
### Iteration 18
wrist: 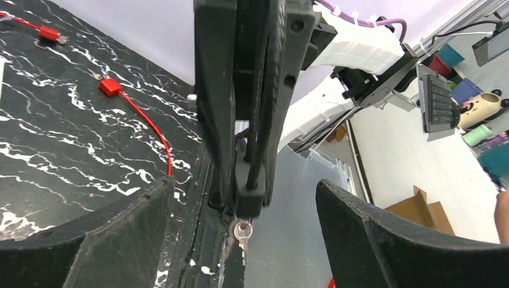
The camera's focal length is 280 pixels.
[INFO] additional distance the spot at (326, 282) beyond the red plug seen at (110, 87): 104mm
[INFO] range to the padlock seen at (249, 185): 164mm
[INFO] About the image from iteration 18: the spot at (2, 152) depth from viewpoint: 410mm

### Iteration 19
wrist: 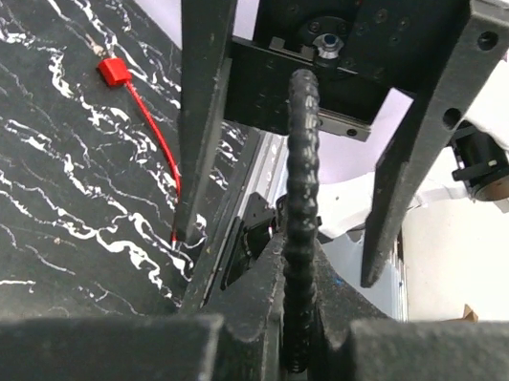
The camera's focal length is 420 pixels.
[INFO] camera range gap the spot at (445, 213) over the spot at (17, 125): 2602mm
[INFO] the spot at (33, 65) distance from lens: 503mm
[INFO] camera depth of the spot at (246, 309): 81mm
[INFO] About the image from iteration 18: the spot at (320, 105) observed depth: 517mm
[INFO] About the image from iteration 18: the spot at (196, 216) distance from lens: 566mm
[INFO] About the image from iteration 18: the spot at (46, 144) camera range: 455mm
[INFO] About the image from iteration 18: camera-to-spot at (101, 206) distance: 457mm
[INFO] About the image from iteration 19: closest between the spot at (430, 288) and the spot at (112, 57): the spot at (112, 57)
